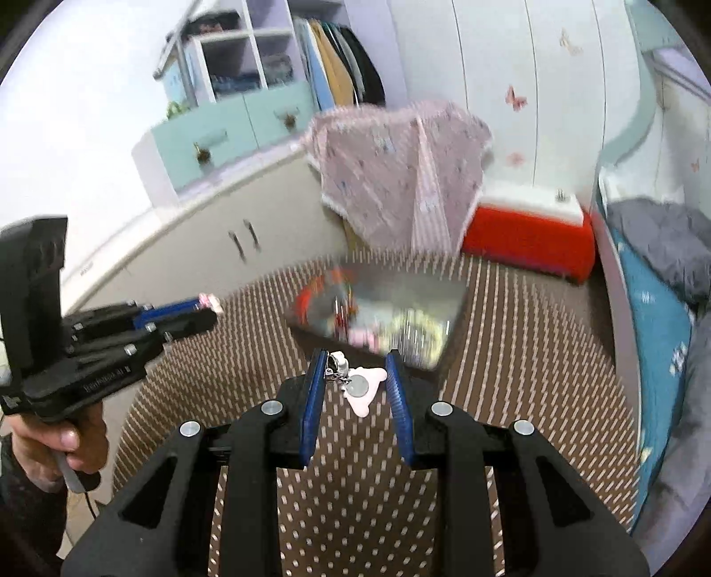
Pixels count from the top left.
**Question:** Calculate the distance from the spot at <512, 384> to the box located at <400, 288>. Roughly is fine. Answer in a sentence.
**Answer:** I'd say 14 cm.

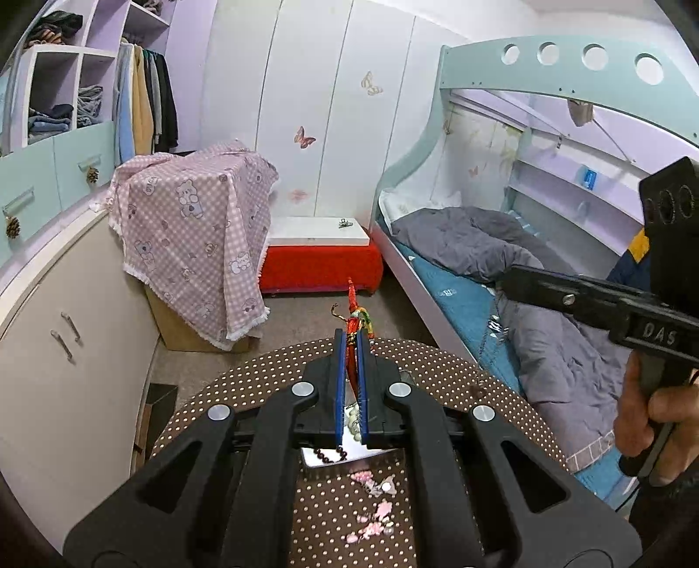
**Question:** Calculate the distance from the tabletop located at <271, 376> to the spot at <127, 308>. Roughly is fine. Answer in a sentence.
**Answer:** I'd say 83 cm.

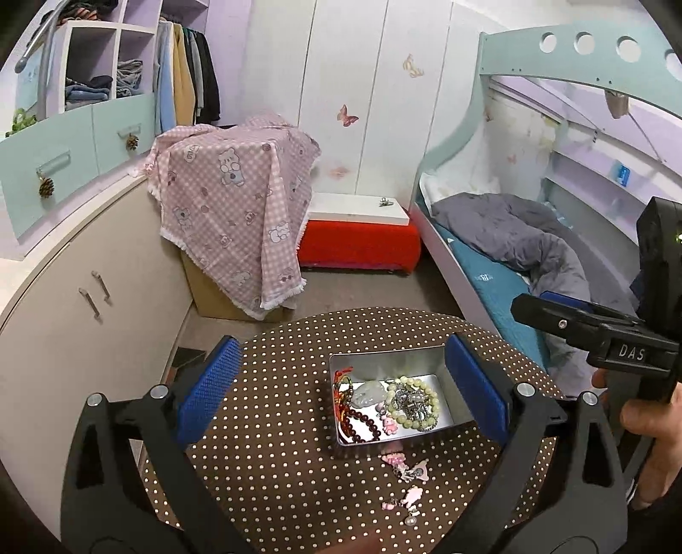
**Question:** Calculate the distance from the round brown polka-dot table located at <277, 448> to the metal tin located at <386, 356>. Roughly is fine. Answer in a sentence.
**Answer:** I'd say 15 cm.

